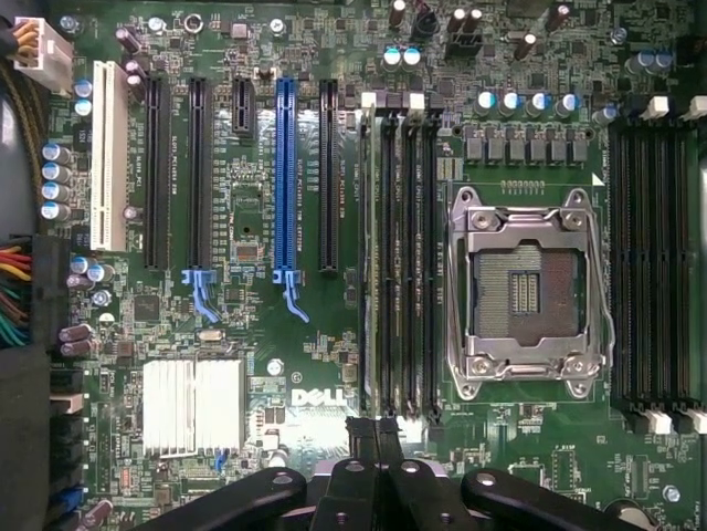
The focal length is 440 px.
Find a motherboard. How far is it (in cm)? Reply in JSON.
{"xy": [421, 212], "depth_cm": 21.3}
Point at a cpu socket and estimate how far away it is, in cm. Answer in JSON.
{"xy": [528, 318], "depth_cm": 21.2}
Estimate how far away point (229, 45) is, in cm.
21.3
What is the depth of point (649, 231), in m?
0.217
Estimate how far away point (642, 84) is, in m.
0.219
